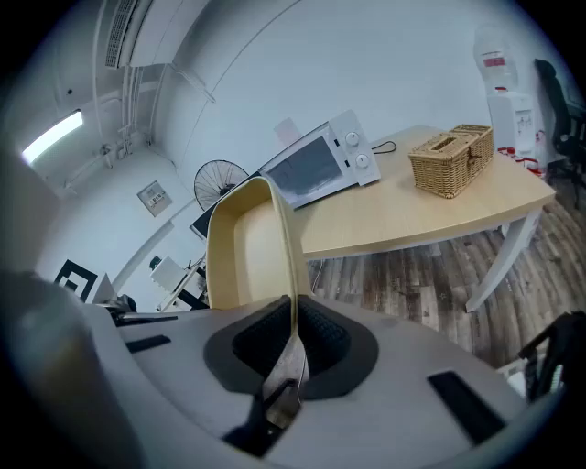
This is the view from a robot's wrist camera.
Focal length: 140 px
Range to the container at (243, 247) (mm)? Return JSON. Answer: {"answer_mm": 188}
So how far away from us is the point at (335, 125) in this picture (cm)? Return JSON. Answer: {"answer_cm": 37.1}
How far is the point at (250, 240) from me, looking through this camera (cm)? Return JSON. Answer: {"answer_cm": 18.6}
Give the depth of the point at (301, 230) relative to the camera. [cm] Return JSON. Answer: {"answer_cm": 56.0}
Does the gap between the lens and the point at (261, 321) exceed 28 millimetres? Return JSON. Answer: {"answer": true}
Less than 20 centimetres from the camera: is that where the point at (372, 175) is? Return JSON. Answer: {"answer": false}
